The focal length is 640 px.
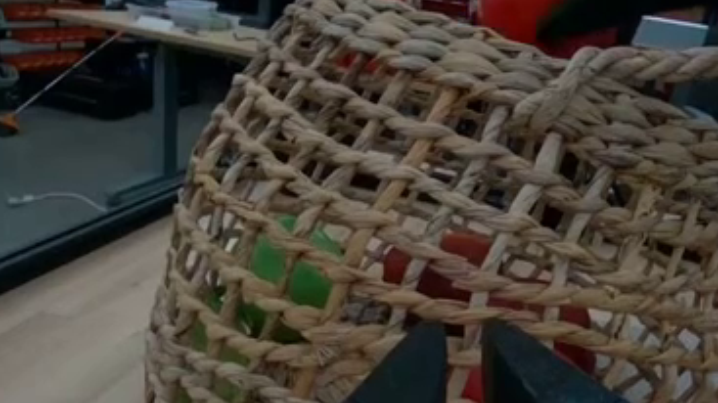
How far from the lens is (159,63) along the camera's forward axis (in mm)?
3201

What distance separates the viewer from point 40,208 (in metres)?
2.800

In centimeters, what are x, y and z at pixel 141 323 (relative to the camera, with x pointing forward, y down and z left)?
(44.8, 8.5, 14.9)

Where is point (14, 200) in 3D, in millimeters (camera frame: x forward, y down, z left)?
(2825, 2, 1456)

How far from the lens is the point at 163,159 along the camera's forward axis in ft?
10.854

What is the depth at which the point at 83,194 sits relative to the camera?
117.62 inches

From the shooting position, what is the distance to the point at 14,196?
9.478 ft

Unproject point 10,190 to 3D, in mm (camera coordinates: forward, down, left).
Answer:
(2935, -41, 1528)

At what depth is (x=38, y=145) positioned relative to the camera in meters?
3.573

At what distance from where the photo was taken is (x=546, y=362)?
0.275 ft

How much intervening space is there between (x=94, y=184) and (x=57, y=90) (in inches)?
57.17

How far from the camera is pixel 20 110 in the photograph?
4139 millimetres

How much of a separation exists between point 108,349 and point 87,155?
11.045ft

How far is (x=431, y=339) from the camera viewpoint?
9.4 cm
